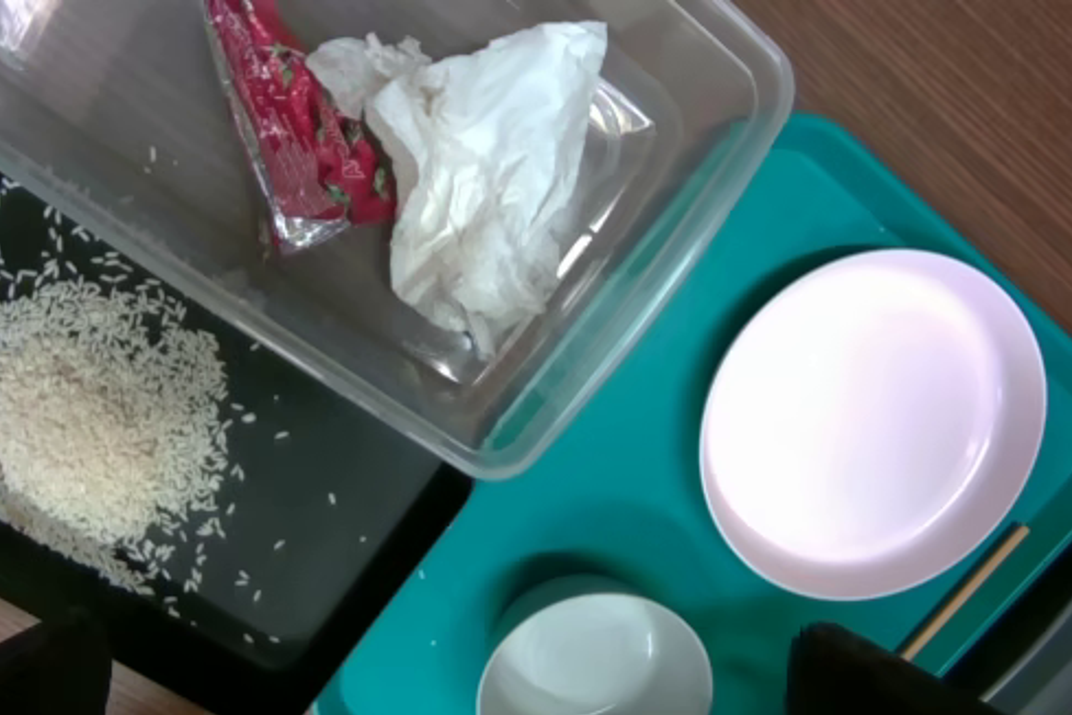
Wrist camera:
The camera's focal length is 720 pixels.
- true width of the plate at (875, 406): 19.0 cm
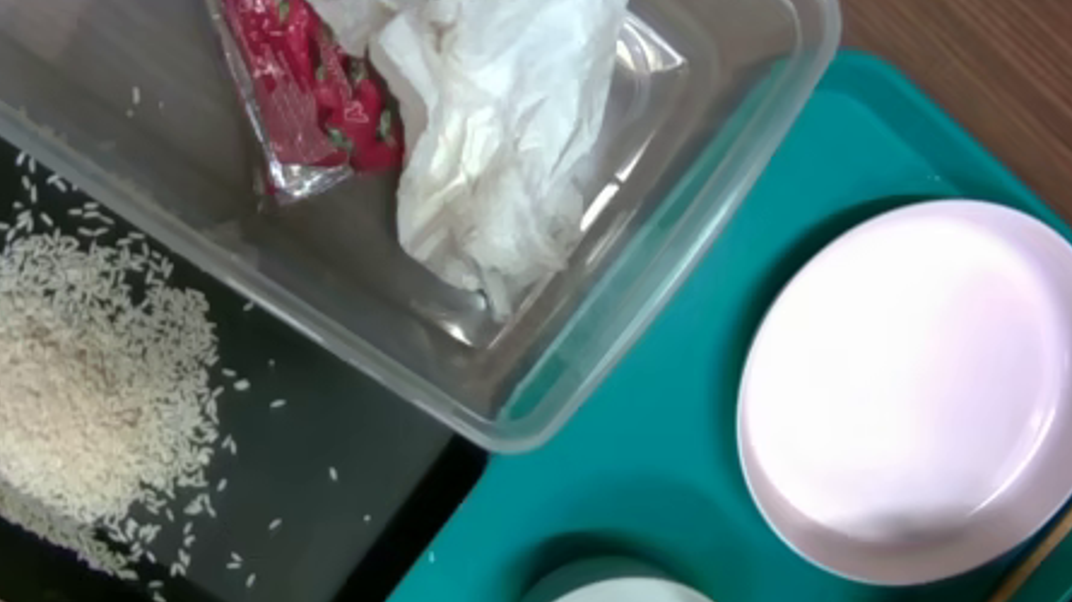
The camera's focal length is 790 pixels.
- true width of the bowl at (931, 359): 18.9 cm
